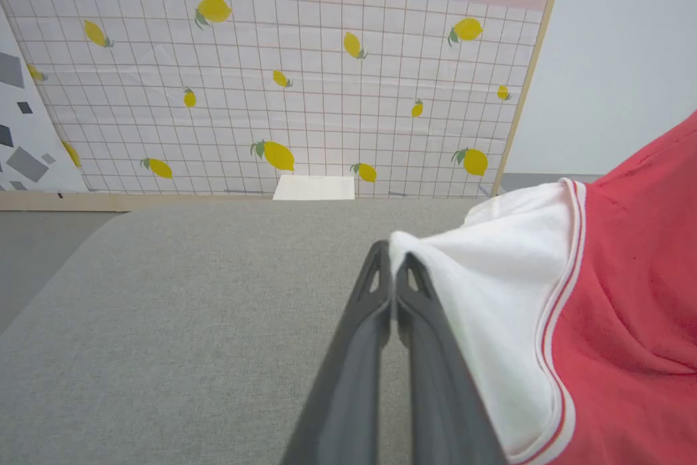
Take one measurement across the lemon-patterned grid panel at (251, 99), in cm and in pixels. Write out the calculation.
Actual size: about 126.5 cm
Edge pixels: (42, 99), (519, 99)
Size in pixels = 519 - 42 = 477 px
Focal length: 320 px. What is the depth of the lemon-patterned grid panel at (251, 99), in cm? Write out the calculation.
Distance from the camera = focal length * actual size / size in pixels = 320 * 126.5 / 477 = 84.9 cm
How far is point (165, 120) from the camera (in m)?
0.85
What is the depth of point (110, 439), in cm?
21.8
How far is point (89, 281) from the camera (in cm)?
33.7
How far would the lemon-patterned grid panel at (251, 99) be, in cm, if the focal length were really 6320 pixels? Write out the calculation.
Distance from the camera = focal length * actual size / size in pixels = 6320 * 126.5 / 477 = 1676.1 cm
